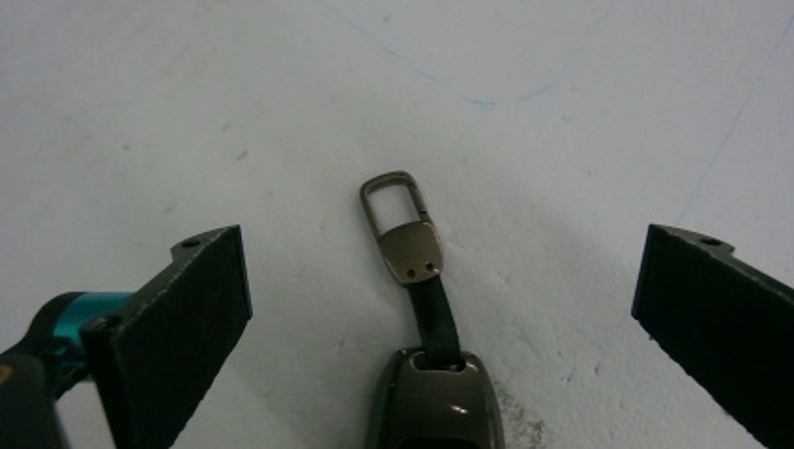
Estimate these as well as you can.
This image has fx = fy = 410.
Operator: Can you tell how far the silver clasp at (409, 244) is from the camera in centimeters? Round it.
Robot: 14 cm
Operator: How far should the jaws open to grab the silver clasp at (409, 244) in centimeters? Round it.
Robot: 2 cm
Operator: What distance separates the dark metal key fob at (437, 406) from the silver clasp at (409, 244) in centimeters? Round it.
Robot: 5 cm
